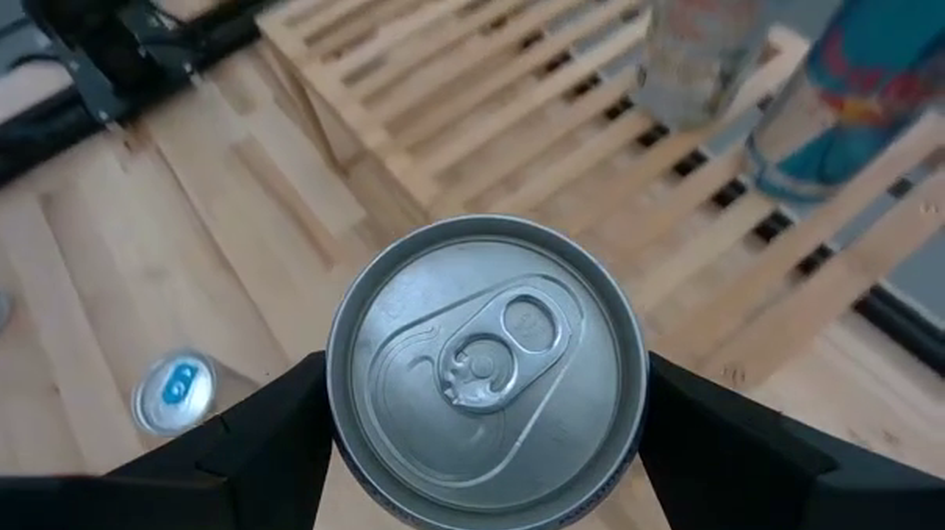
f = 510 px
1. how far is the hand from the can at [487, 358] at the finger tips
2 cm
